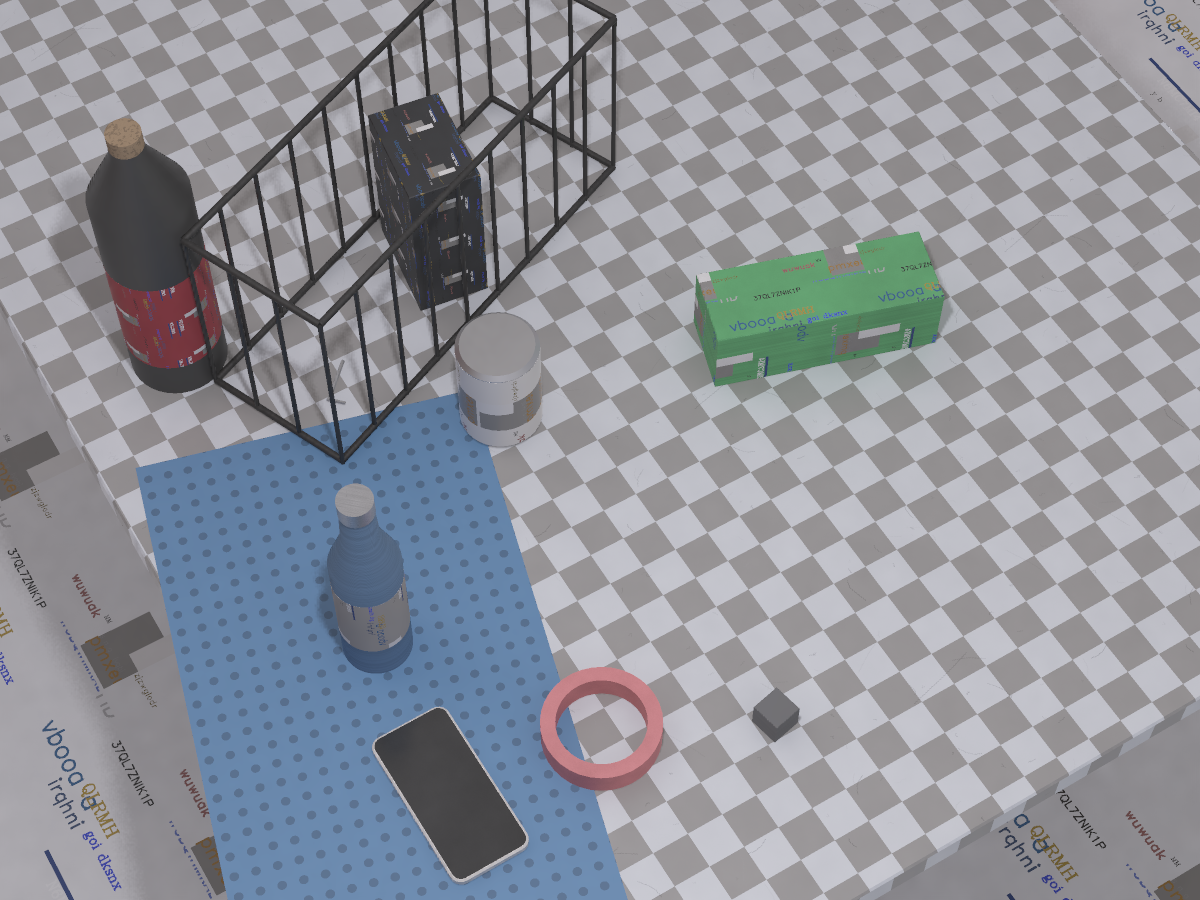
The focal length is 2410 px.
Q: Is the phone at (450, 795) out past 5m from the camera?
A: no
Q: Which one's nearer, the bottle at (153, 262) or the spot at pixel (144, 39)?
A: the bottle at (153, 262)
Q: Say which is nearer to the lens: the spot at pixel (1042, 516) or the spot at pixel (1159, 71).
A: the spot at pixel (1042, 516)
